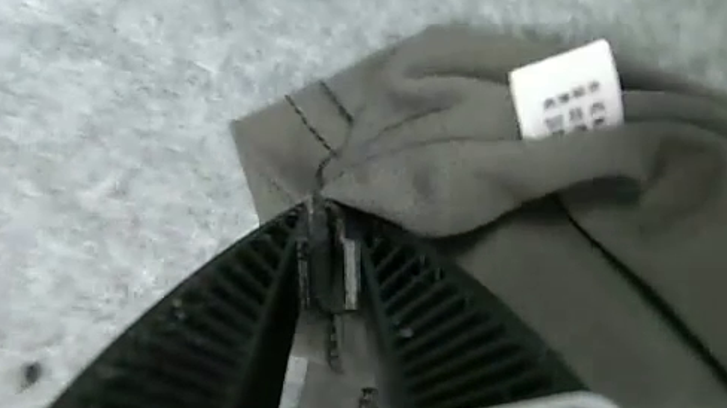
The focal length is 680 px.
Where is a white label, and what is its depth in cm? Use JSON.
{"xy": [566, 91], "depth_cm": 12.1}
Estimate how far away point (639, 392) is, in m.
0.13
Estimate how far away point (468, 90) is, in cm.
12.3
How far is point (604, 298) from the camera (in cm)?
12.8
